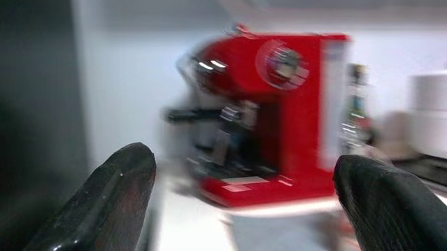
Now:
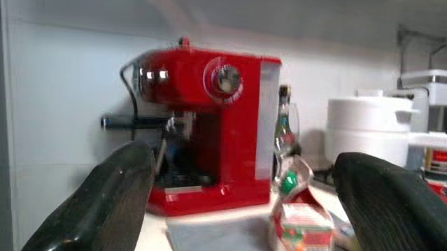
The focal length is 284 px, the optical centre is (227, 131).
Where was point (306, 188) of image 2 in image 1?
hidden
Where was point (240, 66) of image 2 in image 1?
[300, 47]
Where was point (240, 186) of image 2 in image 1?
[305, 177]
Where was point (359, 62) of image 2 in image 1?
out of view
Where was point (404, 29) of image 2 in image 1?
out of view
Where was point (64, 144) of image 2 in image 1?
[136, 137]
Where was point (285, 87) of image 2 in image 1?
[358, 66]
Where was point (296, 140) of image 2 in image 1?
[372, 126]
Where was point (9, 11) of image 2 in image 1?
[86, 20]
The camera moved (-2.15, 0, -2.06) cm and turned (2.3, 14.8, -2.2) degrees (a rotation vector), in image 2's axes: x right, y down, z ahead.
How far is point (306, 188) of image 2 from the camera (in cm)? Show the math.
Match in image 1: hidden, so can't triangulate
Depth by eye ≈ 33.3 cm
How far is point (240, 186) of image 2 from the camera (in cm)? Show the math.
Match in image 1: (305, 177)
Lens distortion: small
Corrected for the turn = (305, 177) rotated by (-2.3, -14.8, 2.2) degrees = (228, 189)
Disparity in x = 228 − 240 = -12 px
Pixels from centre = 228 − 227 = 1 px
Depth = (focal length × move right − pixels from centre × move ahead) / disparity = (284 × (-2.15) − 1 × (-2.06)) / (-12) = (-610.6 − (-2.06)) / (-12) = -608.54 / (-12) = 50.7 cm
